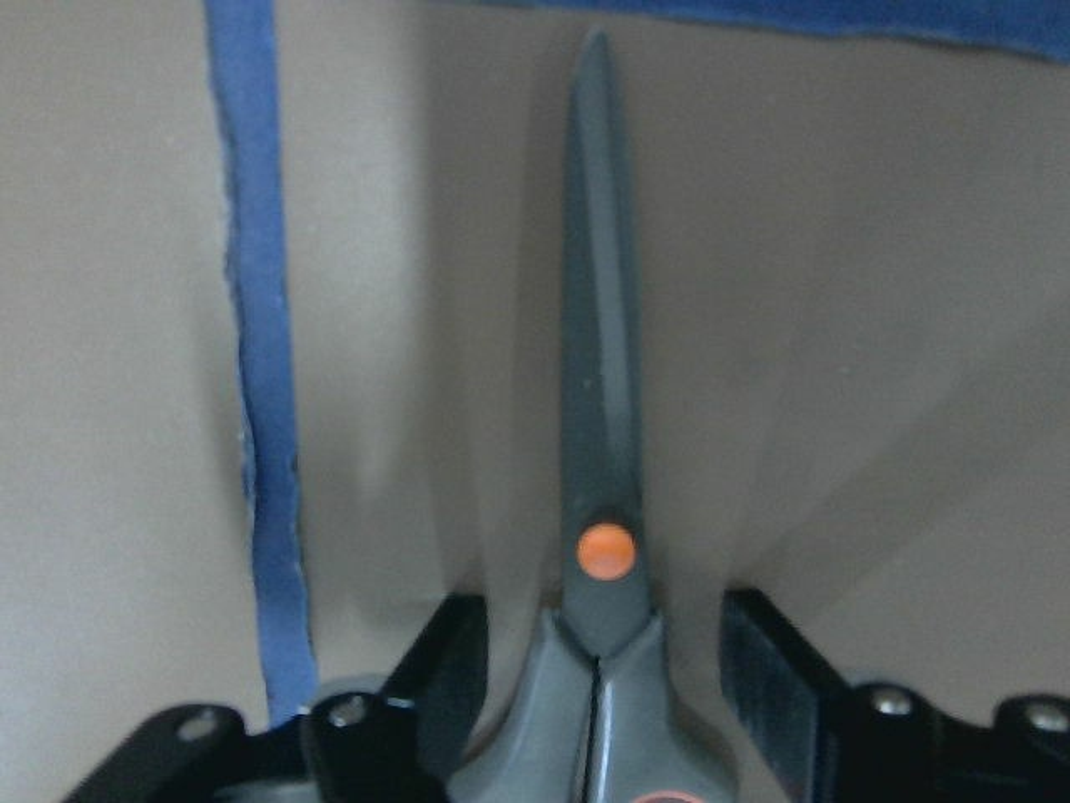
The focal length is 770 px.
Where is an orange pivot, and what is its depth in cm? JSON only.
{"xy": [607, 544], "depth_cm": 13.4}
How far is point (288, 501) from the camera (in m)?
0.14
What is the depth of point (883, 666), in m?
0.15
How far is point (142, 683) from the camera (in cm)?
15.0
